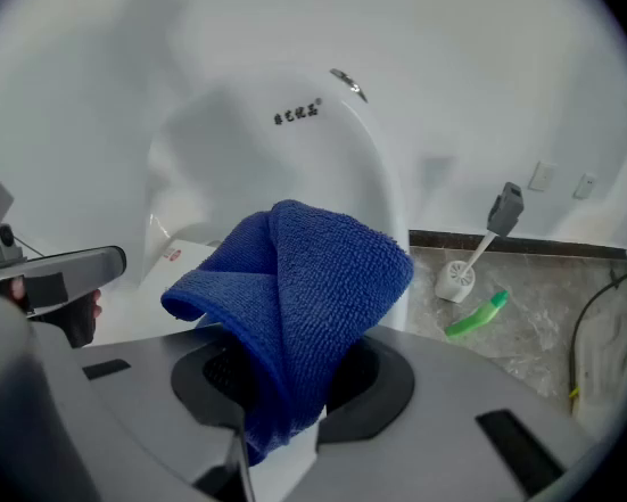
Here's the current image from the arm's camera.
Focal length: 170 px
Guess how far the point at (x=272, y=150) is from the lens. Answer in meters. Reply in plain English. Along the camera's viewing axis, the point at (x=272, y=150) is 0.151 m out.
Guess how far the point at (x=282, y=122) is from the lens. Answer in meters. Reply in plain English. Along the camera's viewing axis, the point at (x=282, y=122) is 0.128 m out.
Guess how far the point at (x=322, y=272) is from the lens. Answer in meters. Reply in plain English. Along the camera's viewing axis, the point at (x=322, y=272) is 0.075 m out.
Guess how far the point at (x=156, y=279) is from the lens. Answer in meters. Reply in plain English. Along the camera's viewing axis, the point at (x=156, y=279) is 0.211 m out.
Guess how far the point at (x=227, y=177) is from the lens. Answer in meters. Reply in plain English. Along the camera's viewing axis, the point at (x=227, y=177) is 0.190 m out.
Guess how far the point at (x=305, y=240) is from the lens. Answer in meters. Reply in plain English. Along the camera's viewing axis, the point at (x=305, y=240) is 0.083 m out.
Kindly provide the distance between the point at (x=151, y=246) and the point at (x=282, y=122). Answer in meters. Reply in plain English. Straight-line distance, the point at (x=151, y=246) to the point at (x=282, y=122): 0.326 m.
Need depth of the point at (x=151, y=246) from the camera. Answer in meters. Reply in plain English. The image puts the point at (x=151, y=246) at a depth of 0.248 m.
